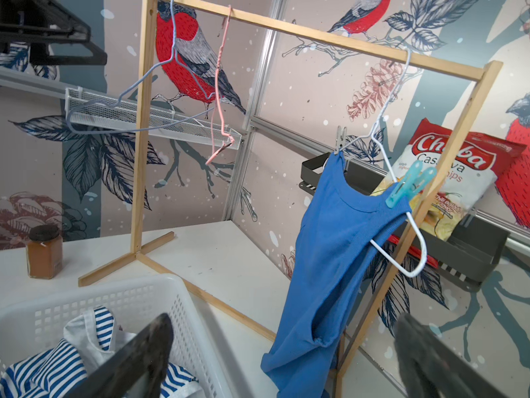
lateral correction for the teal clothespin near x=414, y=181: right
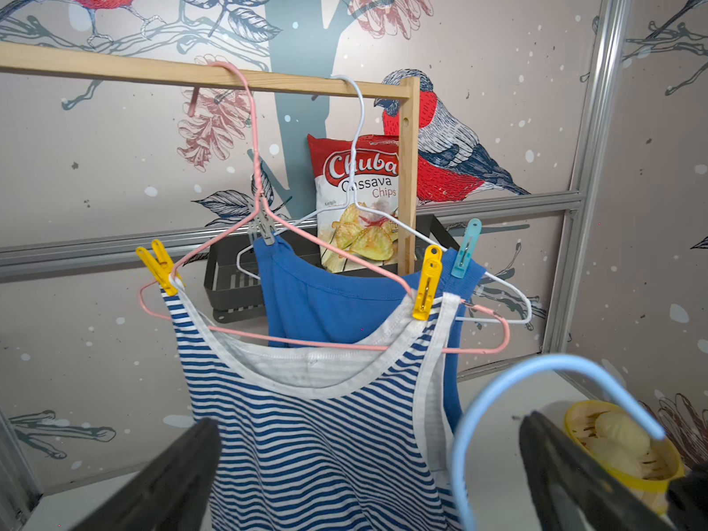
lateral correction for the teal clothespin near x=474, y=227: right
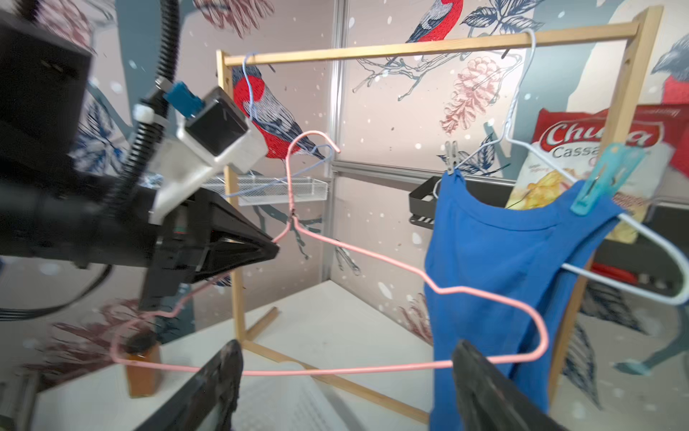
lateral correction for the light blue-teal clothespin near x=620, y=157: right
